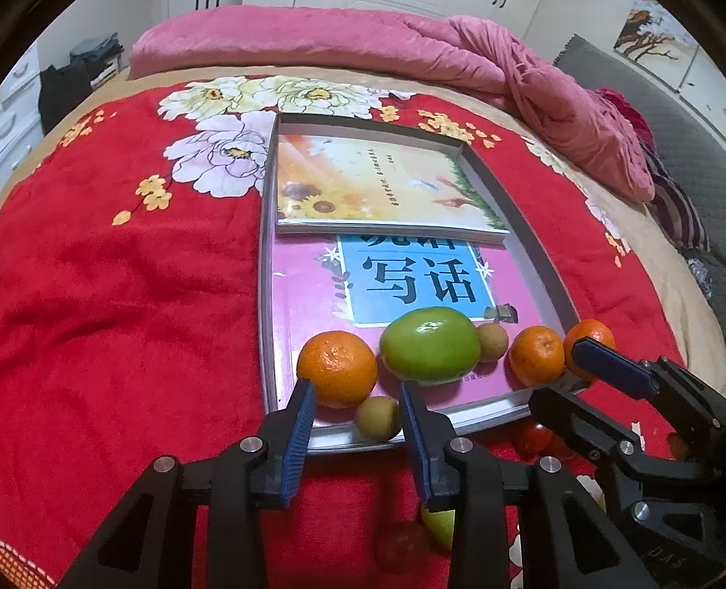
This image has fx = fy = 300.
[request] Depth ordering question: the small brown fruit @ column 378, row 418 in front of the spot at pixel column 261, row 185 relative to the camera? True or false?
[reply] true
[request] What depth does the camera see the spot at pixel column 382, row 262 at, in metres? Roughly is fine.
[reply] 0.21 m
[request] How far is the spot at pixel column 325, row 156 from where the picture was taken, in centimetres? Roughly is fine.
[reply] 26 cm
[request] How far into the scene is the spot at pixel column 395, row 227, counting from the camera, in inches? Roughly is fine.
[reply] 9 in
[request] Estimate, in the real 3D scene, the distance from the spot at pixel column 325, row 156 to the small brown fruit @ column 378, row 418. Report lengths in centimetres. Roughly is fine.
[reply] 24 cm
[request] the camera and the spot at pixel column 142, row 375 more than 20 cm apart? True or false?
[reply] false
